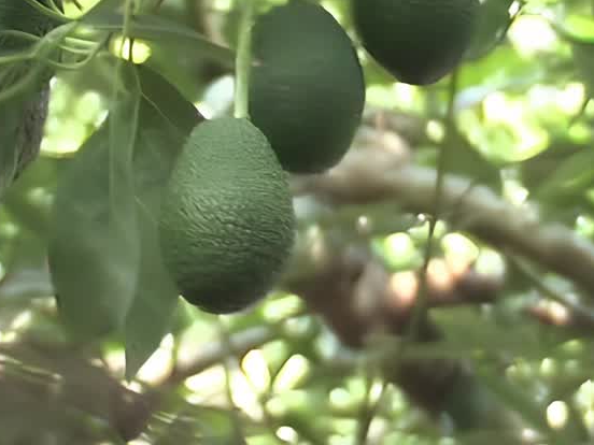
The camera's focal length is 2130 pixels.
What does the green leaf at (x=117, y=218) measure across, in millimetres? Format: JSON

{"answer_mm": 56}

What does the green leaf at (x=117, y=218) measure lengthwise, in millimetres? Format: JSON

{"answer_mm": 167}

